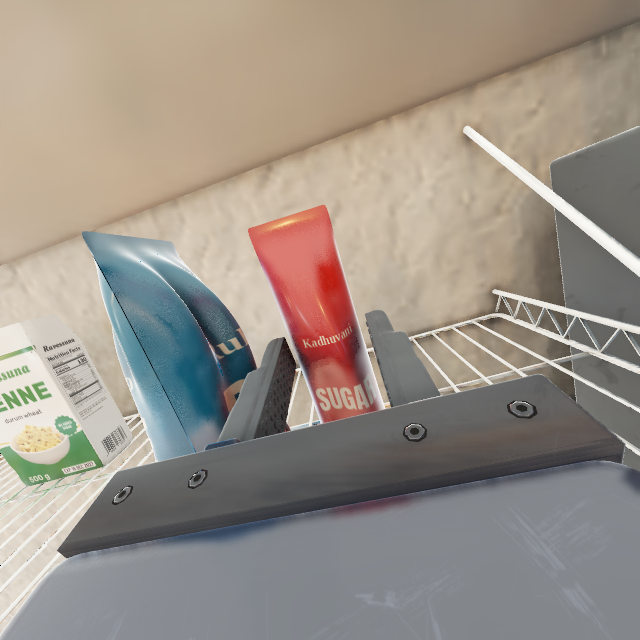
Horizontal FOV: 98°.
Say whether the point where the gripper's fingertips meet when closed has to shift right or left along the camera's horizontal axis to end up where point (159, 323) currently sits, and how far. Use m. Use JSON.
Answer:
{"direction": "left", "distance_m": 0.079}

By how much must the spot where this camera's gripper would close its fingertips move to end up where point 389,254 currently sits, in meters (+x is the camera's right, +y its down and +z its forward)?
(0.095, -0.106, 0.244)

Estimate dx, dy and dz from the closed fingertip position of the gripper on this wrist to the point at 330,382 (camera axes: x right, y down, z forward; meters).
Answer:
(0.000, 0.022, -0.009)

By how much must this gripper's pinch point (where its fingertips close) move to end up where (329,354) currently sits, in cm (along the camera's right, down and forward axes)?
(0.0, 0.6, -1.6)

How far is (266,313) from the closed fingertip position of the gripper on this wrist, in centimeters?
29.0

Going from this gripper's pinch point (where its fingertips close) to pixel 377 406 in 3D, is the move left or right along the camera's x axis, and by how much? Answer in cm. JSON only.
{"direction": "right", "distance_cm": 2.6}

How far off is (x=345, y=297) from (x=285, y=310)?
0.106 ft

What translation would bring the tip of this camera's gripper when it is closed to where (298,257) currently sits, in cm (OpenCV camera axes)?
(-1.6, -4.3, -1.4)

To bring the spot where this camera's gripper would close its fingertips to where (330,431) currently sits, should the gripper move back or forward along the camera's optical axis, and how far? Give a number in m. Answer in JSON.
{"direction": "back", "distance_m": 0.091}

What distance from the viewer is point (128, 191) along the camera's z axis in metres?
0.363

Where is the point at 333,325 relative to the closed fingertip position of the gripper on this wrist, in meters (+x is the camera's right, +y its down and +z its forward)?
(0.002, -0.008, -0.018)

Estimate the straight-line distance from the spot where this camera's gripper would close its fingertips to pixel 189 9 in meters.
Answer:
0.287

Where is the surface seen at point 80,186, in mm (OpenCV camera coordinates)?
(-294, -164, 339)

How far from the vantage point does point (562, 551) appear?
3.4cm

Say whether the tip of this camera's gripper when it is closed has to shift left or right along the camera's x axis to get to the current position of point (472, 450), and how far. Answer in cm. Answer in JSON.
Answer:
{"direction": "right", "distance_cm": 2.2}

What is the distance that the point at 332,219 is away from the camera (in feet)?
1.284

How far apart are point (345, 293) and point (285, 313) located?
34 millimetres

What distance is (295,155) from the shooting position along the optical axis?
37.3 cm

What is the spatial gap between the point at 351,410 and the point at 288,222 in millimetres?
105

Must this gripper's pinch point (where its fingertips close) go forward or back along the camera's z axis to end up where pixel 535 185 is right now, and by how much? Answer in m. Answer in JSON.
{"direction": "forward", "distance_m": 0.109}
